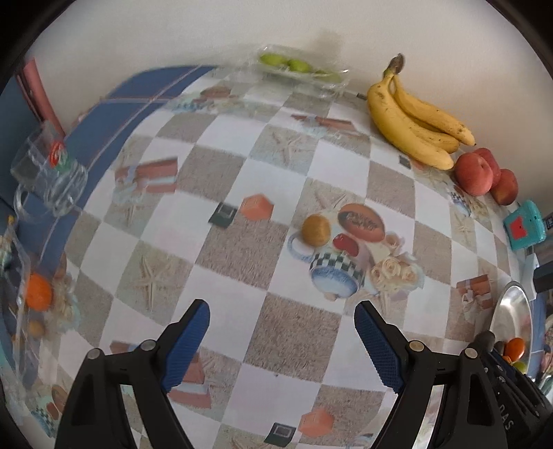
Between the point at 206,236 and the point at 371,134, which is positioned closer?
the point at 206,236

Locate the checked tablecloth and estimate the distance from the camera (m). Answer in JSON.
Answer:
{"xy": [242, 249], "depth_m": 0.182}

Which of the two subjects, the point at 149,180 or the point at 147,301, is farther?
the point at 149,180

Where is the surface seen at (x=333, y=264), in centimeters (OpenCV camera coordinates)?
(4.8, 1.9, 18.4)

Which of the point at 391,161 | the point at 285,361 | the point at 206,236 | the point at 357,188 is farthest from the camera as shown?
the point at 391,161

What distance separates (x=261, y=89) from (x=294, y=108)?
0.256 feet

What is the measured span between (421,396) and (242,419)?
148mm

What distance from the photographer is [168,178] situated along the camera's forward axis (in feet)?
0.658

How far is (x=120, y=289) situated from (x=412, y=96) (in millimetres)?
450

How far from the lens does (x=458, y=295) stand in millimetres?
182

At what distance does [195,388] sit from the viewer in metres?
0.133

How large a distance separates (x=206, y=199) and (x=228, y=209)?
26 millimetres

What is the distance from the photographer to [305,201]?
0.671ft

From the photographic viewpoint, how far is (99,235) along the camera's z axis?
170 millimetres

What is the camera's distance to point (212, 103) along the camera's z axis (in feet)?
0.833

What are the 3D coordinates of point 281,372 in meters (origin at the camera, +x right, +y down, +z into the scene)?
(0.001, 0.103, 0.147)

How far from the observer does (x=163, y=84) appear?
288 mm

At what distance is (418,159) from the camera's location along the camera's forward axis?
0.243m
